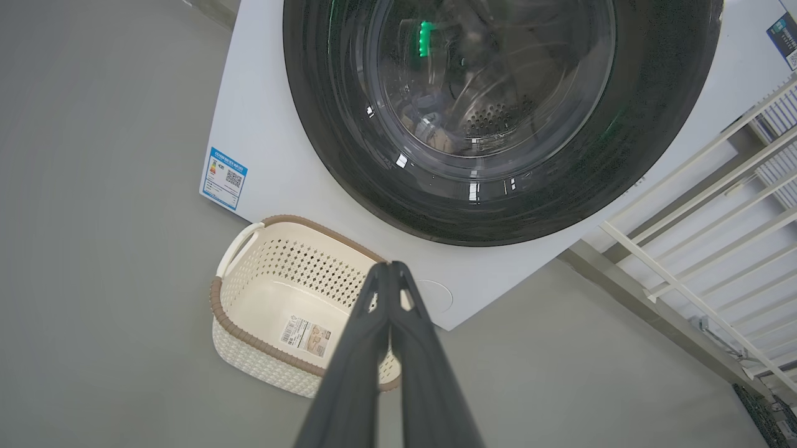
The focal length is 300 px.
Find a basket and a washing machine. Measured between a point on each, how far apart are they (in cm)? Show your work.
Basket: at (291, 271), depth ≈ 54.1 cm
Washing machine: at (452, 126), depth ≈ 44.1 cm
Gap across the image ≈ 35.5 cm
Depth gap = 54.1 − 44.1 = 10.0 cm
Straight-line distance = √(gap across the image² + depth gap²) = √(35.5² + 10.0²) = 36.9 cm
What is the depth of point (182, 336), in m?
0.411
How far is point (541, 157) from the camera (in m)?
0.408
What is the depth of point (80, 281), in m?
0.385
